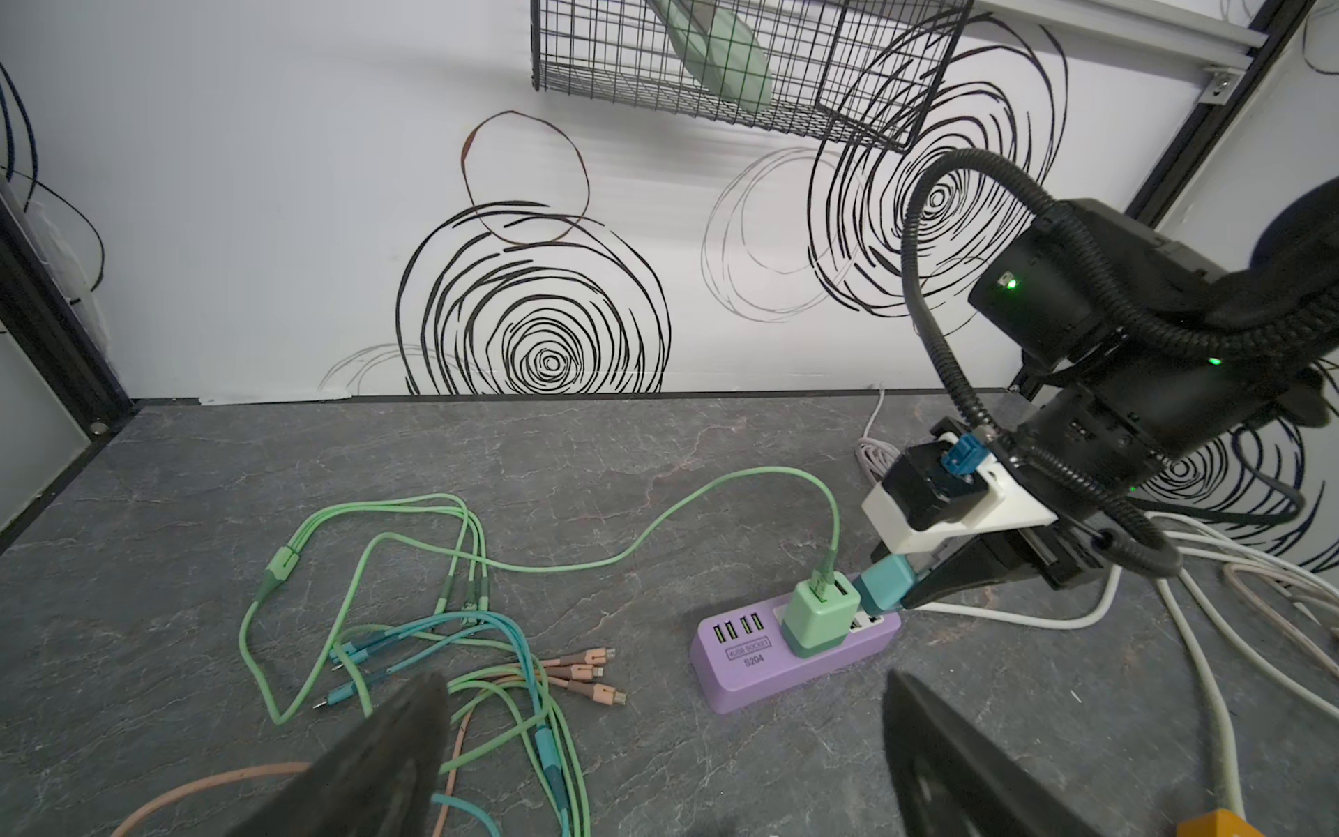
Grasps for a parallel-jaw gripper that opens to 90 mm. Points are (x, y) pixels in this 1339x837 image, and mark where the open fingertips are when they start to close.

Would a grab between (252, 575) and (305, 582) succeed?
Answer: Yes

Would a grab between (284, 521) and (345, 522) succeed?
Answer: No

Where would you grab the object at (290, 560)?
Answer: [[252, 579], [298, 586]]

